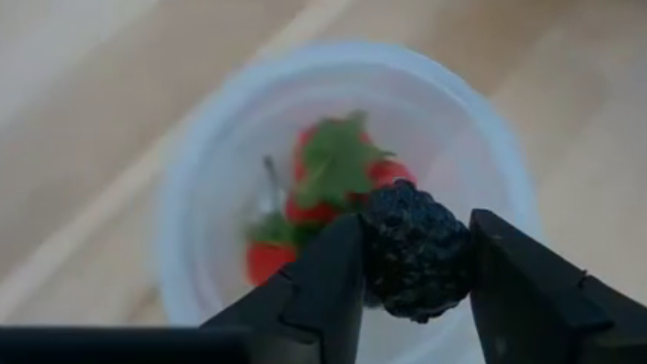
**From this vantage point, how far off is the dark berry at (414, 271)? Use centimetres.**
9.4 centimetres

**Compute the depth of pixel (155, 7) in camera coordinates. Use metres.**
0.224 metres

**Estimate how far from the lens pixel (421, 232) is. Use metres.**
0.097 metres

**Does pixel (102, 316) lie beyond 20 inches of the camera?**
No

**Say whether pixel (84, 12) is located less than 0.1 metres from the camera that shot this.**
No

